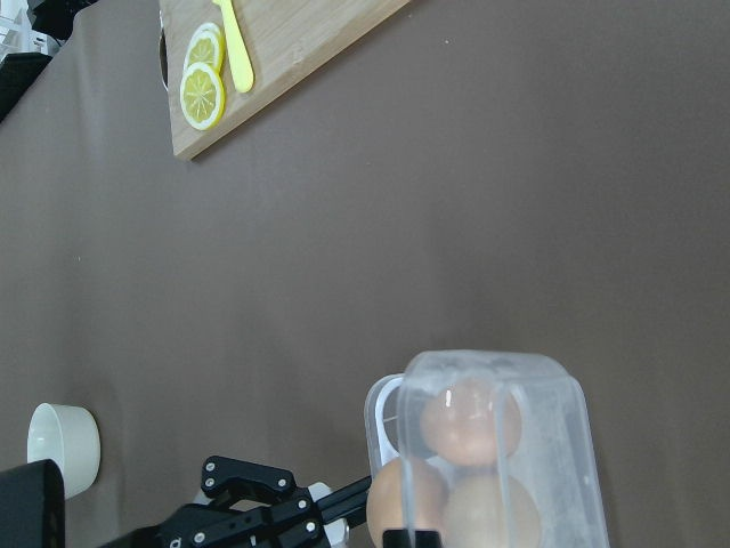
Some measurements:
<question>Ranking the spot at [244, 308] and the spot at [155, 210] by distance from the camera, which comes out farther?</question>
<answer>spot at [155, 210]</answer>
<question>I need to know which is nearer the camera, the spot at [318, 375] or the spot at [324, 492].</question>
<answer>spot at [324, 492]</answer>
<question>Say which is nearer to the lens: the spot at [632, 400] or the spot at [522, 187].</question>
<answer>spot at [632, 400]</answer>
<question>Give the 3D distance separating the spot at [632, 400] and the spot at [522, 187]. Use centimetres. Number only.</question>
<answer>12.3</answer>
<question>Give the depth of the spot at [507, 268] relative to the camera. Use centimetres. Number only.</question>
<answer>29.9</answer>
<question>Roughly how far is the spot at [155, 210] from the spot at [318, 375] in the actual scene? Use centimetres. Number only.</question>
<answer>29.8</answer>
